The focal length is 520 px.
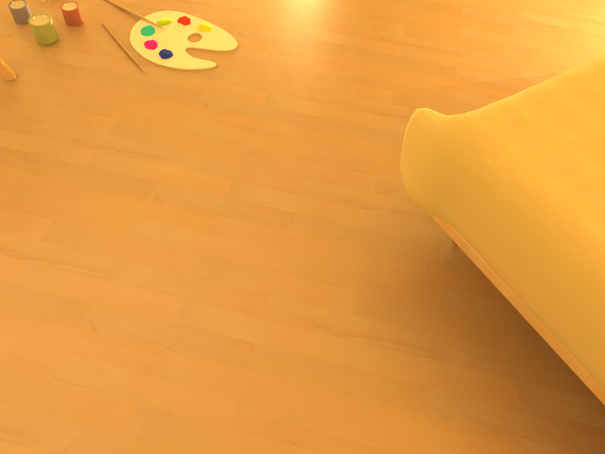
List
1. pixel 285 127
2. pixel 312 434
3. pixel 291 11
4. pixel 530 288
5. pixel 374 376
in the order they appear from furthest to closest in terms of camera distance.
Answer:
pixel 291 11, pixel 285 127, pixel 374 376, pixel 312 434, pixel 530 288

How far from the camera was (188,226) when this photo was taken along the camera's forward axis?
1.38 m

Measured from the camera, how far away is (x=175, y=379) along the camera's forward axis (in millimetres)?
1140

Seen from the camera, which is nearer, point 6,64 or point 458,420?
point 458,420

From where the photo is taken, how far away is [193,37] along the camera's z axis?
6.05ft

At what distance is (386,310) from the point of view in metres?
1.27

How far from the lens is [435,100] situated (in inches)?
68.5

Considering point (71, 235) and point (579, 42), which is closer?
point (71, 235)

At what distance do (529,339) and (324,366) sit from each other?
1.65 ft

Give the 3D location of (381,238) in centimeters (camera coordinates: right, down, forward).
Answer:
(21, 3, 140)

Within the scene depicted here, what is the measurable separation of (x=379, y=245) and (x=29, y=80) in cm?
121

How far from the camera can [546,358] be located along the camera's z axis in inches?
48.5

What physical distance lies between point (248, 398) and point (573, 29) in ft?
6.14

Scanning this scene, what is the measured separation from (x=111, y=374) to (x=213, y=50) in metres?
1.15

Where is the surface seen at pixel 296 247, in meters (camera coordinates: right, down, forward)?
(-0.01, 0.05, 1.36)

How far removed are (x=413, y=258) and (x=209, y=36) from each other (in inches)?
42.6

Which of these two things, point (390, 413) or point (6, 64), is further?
point (6, 64)

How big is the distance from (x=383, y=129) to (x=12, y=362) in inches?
46.4

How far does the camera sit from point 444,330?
125cm

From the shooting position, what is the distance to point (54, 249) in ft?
4.29

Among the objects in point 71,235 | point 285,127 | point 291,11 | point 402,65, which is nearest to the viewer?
point 71,235

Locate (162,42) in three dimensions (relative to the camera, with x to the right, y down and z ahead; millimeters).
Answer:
(-484, -634, 1806)

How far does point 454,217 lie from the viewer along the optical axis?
108 centimetres
